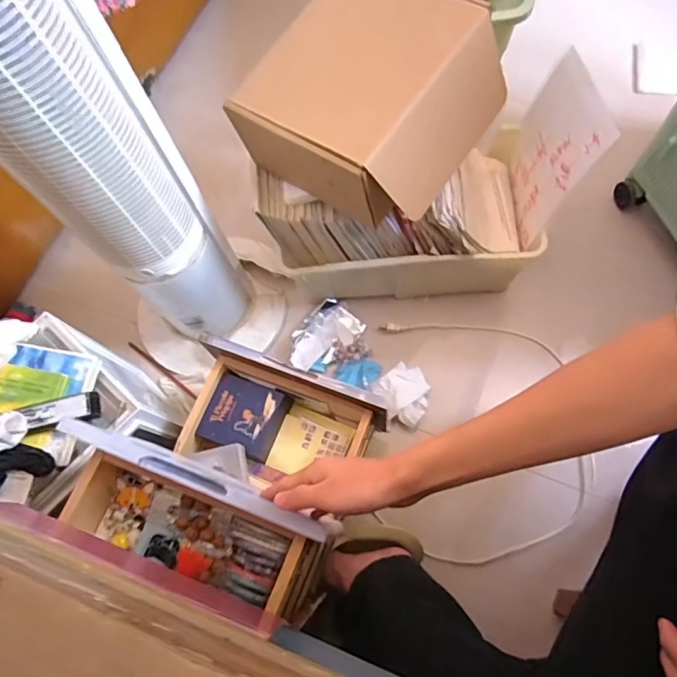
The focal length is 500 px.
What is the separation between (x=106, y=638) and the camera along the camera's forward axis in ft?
0.53

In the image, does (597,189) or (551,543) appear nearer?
(551,543)

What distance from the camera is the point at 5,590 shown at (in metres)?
0.17

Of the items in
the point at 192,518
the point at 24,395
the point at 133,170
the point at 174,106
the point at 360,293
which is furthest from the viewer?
the point at 174,106

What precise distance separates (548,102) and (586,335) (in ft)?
1.38

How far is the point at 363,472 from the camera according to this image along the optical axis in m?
0.39

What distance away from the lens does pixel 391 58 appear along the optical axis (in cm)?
71.9

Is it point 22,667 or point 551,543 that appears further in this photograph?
point 551,543

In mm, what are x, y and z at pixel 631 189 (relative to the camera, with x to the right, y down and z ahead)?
(614, -307, 1024)

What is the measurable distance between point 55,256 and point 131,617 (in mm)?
1115

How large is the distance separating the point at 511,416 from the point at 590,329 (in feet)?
2.31

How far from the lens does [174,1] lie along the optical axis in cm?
124.0

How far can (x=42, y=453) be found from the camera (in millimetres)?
639

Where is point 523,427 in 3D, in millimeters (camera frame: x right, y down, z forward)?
(133, 64, 342)

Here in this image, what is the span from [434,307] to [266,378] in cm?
40.6

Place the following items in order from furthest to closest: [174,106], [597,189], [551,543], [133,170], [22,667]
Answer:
[174,106], [597,189], [551,543], [133,170], [22,667]

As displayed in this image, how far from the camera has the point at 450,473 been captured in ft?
1.21

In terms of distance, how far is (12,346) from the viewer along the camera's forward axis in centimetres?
69.3

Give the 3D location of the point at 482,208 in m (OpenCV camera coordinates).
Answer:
(0.264, -0.233, 0.910)

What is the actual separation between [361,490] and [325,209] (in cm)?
49.7

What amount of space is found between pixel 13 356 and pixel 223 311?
0.33 meters

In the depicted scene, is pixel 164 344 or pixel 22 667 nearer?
pixel 22 667

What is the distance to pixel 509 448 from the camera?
350mm
